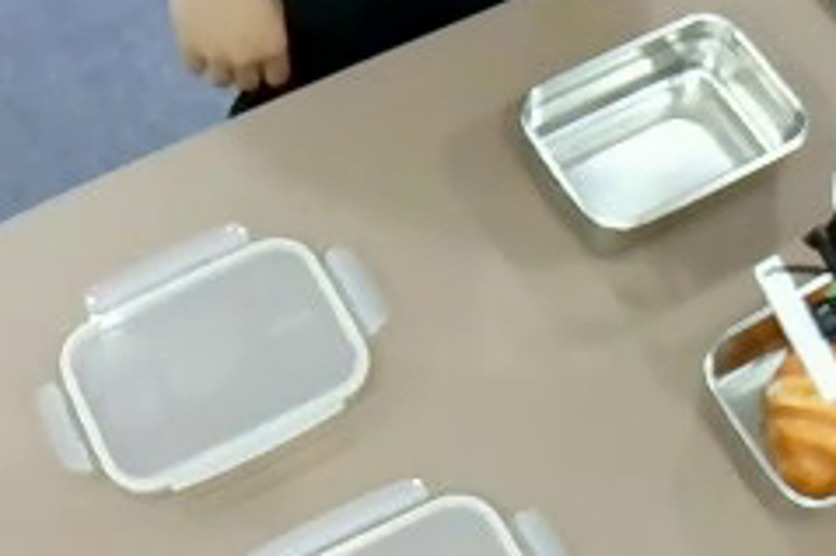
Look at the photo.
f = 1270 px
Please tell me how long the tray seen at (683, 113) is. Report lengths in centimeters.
17.8
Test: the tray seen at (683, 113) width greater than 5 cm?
Yes.
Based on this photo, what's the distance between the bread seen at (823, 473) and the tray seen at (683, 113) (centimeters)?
30.1
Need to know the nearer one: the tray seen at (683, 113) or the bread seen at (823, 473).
bread
